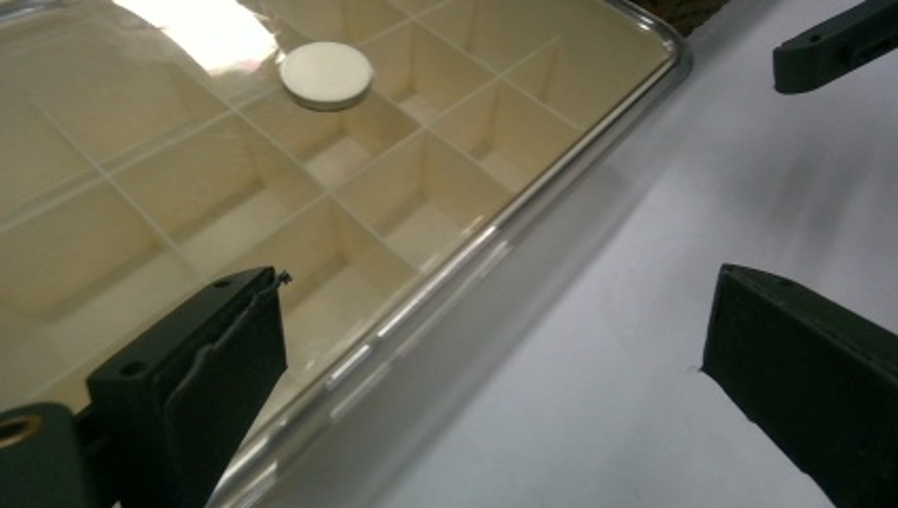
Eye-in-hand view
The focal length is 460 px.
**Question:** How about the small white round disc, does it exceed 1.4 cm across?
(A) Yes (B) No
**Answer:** (A)

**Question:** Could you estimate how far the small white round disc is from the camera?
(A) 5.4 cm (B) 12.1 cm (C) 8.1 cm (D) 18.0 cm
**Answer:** (D)

